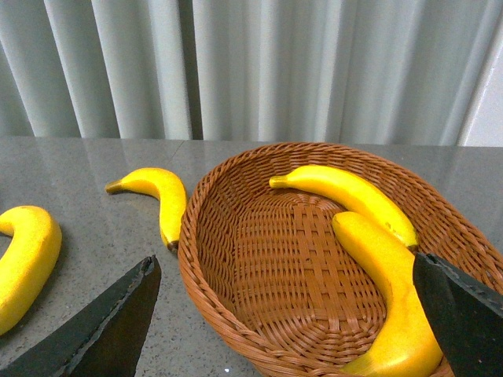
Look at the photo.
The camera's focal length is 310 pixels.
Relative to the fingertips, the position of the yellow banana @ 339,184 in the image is higher.
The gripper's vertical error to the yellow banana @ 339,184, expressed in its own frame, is 0.12 m down.
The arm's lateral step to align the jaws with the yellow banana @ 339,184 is 0.10 m to the right.
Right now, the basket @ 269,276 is 0.20 m from the gripper tips.
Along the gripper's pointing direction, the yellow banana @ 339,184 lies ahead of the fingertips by 0.26 m.
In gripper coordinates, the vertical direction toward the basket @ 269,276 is down.
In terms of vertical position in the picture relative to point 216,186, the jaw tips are further down.
